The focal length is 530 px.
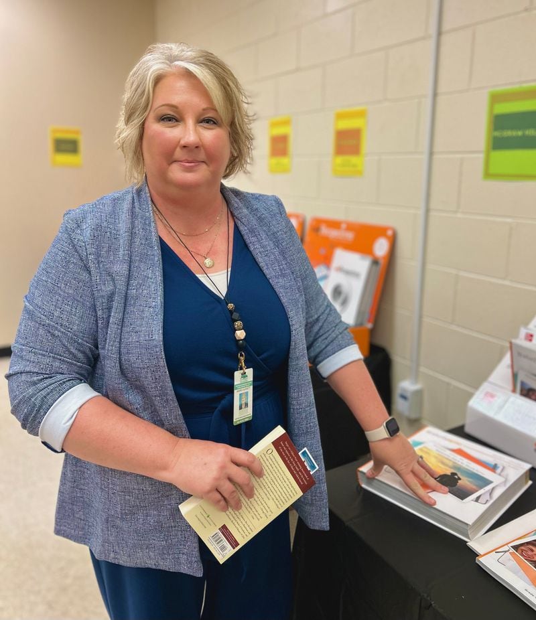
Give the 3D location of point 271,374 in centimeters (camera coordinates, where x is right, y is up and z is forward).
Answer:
(1, -13, 106)

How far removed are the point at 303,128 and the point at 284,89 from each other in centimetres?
26

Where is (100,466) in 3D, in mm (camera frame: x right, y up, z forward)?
(-305, -285, 963)

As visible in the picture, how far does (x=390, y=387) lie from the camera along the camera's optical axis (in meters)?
2.25

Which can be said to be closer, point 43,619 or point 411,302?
point 43,619

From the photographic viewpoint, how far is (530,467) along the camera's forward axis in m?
1.17

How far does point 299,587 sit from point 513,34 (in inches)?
65.2

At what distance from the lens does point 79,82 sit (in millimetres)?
3850

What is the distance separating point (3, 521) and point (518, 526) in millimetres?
1940

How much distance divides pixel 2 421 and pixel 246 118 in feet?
8.72

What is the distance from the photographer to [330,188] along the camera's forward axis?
8.13ft

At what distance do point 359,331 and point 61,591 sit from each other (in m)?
1.43

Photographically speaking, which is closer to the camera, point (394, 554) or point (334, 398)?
point (394, 554)

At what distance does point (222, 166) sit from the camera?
994mm

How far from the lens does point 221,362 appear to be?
0.95 m

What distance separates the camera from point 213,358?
94cm

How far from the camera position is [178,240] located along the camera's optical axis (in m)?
1.00

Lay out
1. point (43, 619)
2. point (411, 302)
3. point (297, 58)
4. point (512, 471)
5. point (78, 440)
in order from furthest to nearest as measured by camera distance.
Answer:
point (297, 58)
point (411, 302)
point (43, 619)
point (512, 471)
point (78, 440)

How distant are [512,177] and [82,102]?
10.7 ft

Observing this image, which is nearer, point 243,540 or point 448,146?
point 243,540

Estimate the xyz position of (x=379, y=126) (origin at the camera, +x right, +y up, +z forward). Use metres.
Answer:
(0.45, 0.74, 2.14)

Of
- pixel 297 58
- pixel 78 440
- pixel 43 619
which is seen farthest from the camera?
pixel 297 58

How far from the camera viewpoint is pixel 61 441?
0.83 meters
